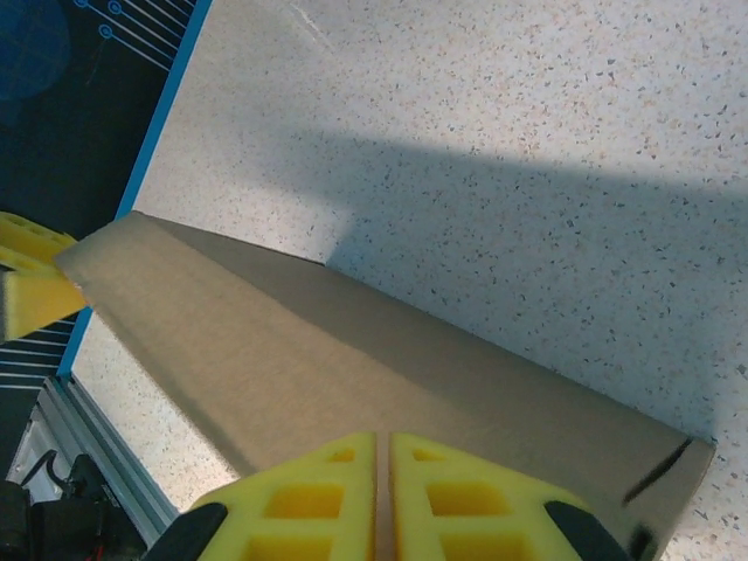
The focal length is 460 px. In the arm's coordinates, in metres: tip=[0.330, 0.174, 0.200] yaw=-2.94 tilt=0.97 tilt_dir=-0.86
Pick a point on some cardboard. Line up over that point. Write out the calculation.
Cardboard: pixel (284, 357)
Going straight down, the gripper lands at: (593, 448)
Error right in the picture ≈ -0.056 m
Error up in the picture ≈ 0.031 m
Picture right, in the arm's axes = (cos(yaw), sin(yaw)) = (cos(-2.94), sin(-2.94)) = (-0.980, -0.200)
Picture up, in the arm's axes = (-sin(yaw), cos(yaw)) = (0.200, -0.980)
Move = error right × picture right + error up × picture up = -0.056 × (-0.980, -0.200) + 0.031 × (0.200, -0.980) = (0.061, -0.019) m
Target = tip + move = (0.330, 0.174) + (0.061, -0.019) = (0.391, 0.155) m
Length of the move = √(0.061² + (-0.019)²) = 0.064 m
Already lined up (within 0.02 m)? 0.064 ≥ 0.02, so no
